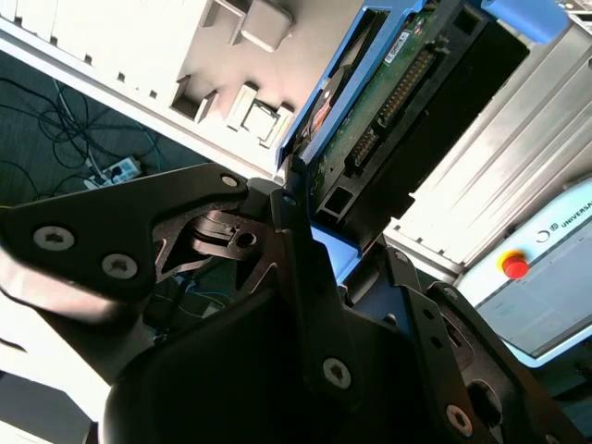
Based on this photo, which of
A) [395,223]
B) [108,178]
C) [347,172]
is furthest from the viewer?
[108,178]

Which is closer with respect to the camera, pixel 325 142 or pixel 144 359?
pixel 144 359

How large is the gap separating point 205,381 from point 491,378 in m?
0.08

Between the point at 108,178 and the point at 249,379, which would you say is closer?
the point at 249,379

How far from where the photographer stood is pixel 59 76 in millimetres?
428

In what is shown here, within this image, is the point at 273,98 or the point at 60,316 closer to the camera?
the point at 60,316

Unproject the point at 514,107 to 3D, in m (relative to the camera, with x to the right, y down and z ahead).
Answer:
(0.258, -0.132, 0.424)

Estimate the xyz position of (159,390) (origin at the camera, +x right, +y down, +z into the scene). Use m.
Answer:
(-0.021, 0.026, 0.056)

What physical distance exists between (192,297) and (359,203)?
1.66m

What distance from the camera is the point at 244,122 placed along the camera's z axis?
1.422 ft

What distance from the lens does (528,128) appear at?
436mm

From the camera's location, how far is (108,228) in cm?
7.4

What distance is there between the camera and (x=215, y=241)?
10.9 centimetres

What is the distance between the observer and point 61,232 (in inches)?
2.70

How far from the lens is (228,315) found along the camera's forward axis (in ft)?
0.24

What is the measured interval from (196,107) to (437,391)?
411mm

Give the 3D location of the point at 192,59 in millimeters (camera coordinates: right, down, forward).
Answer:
(-114, -179, 406)

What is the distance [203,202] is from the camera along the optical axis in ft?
0.32

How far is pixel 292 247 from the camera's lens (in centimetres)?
9.4

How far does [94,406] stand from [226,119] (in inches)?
15.67

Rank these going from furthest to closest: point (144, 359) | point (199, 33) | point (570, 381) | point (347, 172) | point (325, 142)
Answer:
1. point (570, 381)
2. point (199, 33)
3. point (325, 142)
4. point (347, 172)
5. point (144, 359)

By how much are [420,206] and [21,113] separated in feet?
4.77
